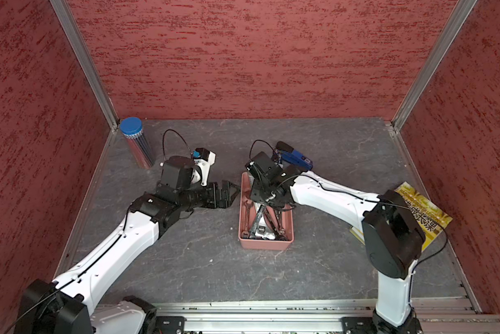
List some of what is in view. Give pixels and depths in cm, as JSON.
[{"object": "blue capped pencil tube", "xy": [131, 128], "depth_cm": 93.7}]
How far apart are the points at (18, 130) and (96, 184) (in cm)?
38.9
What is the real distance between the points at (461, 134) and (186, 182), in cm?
85.2
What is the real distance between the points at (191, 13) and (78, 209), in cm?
75.6
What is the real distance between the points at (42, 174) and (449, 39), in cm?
131.0
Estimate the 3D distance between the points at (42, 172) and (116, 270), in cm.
51.6
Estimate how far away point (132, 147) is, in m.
0.983
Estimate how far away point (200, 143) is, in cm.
116.9
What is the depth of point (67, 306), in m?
0.402
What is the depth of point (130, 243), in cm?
50.8
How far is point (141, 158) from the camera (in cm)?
104.1
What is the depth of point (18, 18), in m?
0.741
